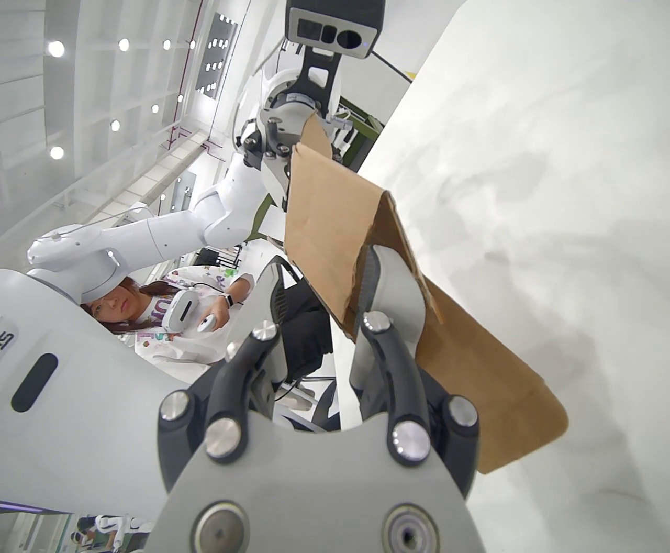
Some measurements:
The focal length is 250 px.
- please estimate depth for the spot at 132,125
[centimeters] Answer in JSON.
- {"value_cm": 497.4}
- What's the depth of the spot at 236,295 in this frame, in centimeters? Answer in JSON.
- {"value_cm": 98.7}
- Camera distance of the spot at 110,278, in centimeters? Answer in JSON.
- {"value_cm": 46.6}
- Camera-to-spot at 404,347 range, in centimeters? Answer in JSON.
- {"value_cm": 7.5}
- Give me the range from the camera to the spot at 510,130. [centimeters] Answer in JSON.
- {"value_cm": 26.4}
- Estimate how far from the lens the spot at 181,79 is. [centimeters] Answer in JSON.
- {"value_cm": 557.4}
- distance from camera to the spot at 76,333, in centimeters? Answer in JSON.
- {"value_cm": 32.0}
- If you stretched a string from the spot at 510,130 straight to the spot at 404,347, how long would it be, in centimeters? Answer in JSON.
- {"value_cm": 31.3}
